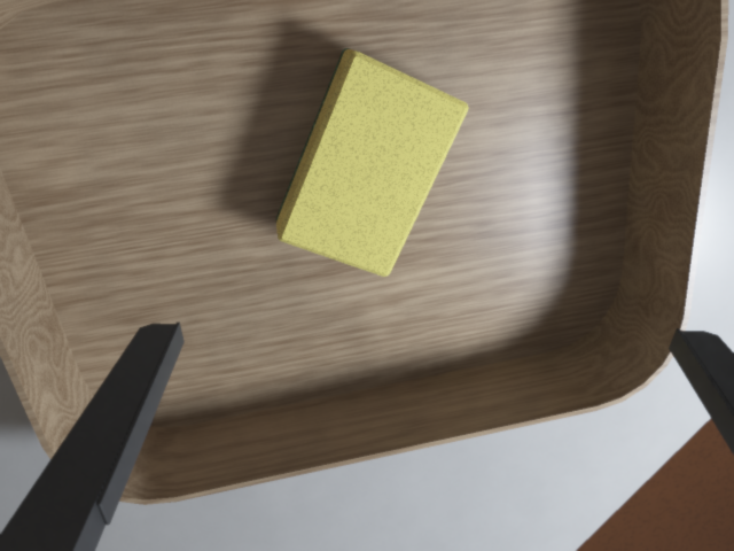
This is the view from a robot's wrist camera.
The sponge @ (367, 164), the bin @ (306, 342): which is nearer to the fingertips?
A) the sponge
B) the bin
A)
How far left or right should I steer the arm to line up with pixel (150, 549)?
A) right: 14 centimeters
B) left: 14 centimeters
B)
Relative to the gripper, is pixel (504, 330) on the left?
A) No
B) Yes
A)
Can you confirm the jaws are lined up with pixel (217, 5) to within 4 centimeters?
A) Yes
B) No
B)
how far do I still have to push forward to be even with pixel (150, 549)
A) 20 centimeters
B) 11 centimeters
C) 6 centimeters
B)
How far forward until the jaws are level with pixel (504, 330)?
A) 78 centimeters
B) 29 centimeters
C) 18 centimeters
D) 47 centimeters
C)
Forward gap along the gripper's axis between gripper tips and pixel (217, 5)?
A) 32 centimeters
B) 18 centimeters
B)
